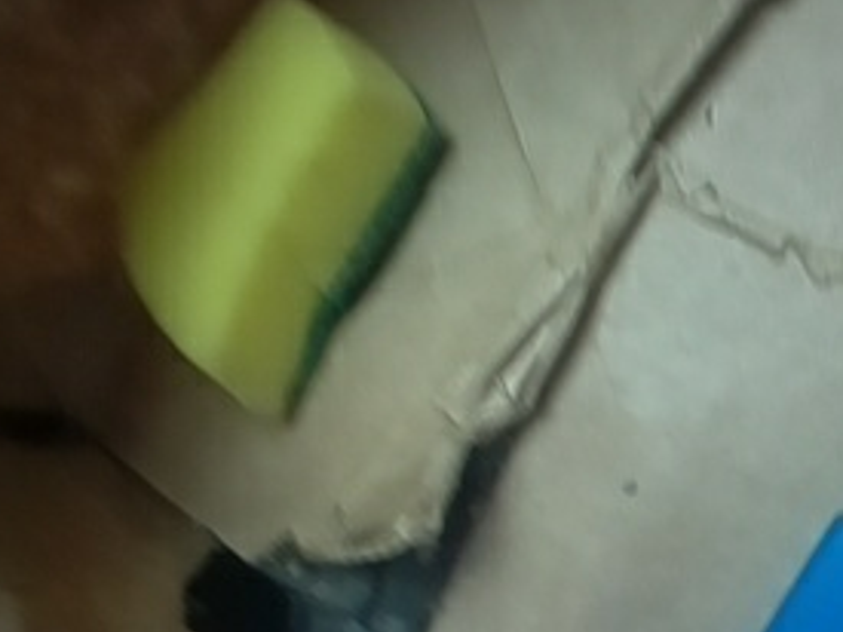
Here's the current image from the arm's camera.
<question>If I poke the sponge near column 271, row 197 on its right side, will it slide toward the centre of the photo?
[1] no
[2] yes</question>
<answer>[1] no</answer>
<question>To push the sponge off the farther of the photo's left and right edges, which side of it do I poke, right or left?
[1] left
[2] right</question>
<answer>[1] left</answer>
